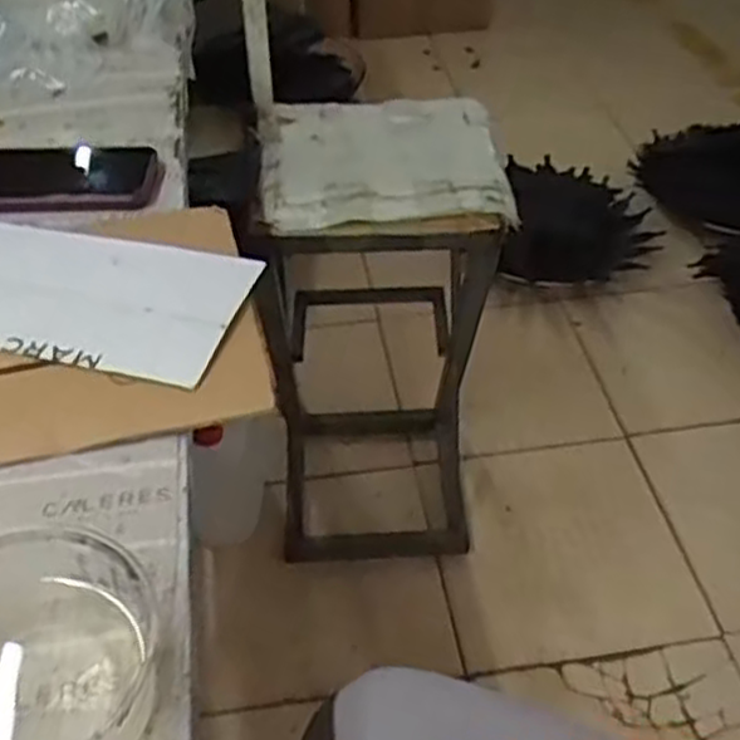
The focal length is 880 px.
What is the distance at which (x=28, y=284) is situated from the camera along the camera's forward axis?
2.039 ft

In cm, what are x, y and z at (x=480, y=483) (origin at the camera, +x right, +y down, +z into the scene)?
(19.3, 19.7, 155.9)

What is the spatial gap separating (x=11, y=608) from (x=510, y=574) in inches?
43.02

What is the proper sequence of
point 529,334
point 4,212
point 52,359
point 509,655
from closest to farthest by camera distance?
point 52,359
point 4,212
point 509,655
point 529,334

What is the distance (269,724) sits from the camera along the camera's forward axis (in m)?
1.260

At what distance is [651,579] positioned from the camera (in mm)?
1447

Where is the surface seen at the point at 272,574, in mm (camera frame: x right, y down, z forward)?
(-155, 323, 1422)

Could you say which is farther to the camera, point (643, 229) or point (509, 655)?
point (643, 229)

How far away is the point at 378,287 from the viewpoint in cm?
145.5

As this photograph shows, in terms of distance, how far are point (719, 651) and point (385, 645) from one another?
1.651ft

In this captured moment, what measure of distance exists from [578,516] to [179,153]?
1027 millimetres

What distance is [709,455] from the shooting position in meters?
1.618

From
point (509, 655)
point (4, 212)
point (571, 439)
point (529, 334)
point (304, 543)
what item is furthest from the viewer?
point (529, 334)

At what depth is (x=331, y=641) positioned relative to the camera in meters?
1.395

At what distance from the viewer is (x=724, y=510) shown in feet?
4.985

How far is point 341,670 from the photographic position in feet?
4.548

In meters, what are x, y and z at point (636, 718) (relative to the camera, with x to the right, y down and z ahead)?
(0.374, 0.487, 1.269)

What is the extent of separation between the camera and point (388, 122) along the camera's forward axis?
117.1 cm

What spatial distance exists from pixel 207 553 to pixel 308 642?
21.1cm

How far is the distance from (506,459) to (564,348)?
1.027ft

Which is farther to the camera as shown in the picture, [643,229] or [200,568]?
[643,229]

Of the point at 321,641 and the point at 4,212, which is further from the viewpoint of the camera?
the point at 321,641

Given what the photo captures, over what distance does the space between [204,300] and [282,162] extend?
1.741 feet
